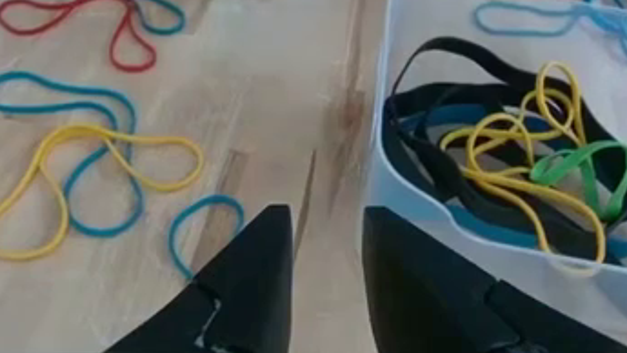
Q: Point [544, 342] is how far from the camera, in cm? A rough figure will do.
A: Approximately 6 centimetres.
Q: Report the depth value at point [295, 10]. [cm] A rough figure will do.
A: Around 39 centimetres.
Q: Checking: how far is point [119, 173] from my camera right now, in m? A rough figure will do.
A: Its depth is about 0.29 metres.
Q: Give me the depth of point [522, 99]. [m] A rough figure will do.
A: It's 0.32 metres away.
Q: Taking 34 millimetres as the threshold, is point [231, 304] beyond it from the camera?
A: yep
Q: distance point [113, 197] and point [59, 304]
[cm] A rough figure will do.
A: Close to 6 centimetres.
